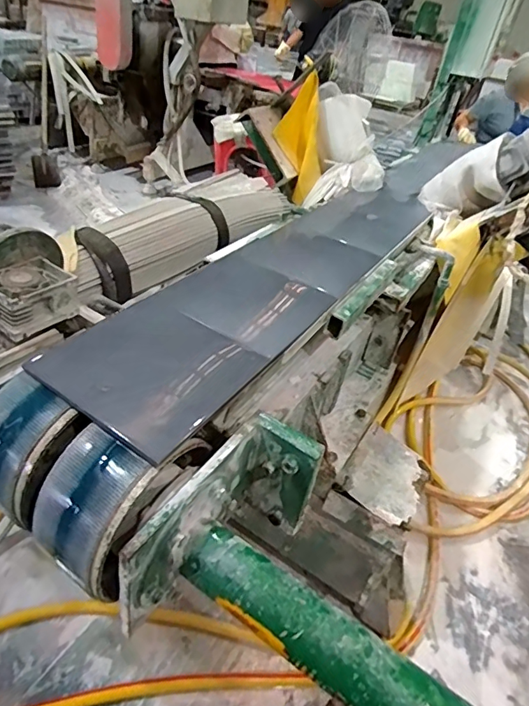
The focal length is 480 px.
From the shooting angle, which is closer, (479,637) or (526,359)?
(479,637)

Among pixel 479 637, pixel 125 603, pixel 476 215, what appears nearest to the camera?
pixel 125 603

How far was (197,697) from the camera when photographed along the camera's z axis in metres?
1.154

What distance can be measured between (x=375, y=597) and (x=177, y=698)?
51.6 centimetres

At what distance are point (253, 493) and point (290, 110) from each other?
142.5 centimetres

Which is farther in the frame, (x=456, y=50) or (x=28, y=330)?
(x=456, y=50)

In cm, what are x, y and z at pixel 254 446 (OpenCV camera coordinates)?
(-2.0, 16.3, 86.7)

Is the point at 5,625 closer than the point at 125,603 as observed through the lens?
No

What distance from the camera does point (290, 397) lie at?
107.6 centimetres

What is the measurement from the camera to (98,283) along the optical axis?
1.225 metres

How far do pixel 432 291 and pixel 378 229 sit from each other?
0.371 meters

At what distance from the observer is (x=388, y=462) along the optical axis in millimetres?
1308

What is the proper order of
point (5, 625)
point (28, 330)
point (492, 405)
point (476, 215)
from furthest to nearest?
1. point (492, 405)
2. point (476, 215)
3. point (5, 625)
4. point (28, 330)

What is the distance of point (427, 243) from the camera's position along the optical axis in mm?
1570

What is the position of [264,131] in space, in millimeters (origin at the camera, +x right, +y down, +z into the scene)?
(-3, -832, 1720)

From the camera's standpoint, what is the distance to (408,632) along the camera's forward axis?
1355 millimetres

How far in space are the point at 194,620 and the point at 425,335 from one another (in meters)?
1.141

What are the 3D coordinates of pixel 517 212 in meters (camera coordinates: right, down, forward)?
(0.742, -0.420, 1.418)

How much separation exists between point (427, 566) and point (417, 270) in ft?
2.917

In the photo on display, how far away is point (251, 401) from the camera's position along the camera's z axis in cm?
105.2

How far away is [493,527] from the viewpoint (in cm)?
169.2

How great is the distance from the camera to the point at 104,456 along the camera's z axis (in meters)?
0.706

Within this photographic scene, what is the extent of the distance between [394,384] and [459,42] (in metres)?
1.728
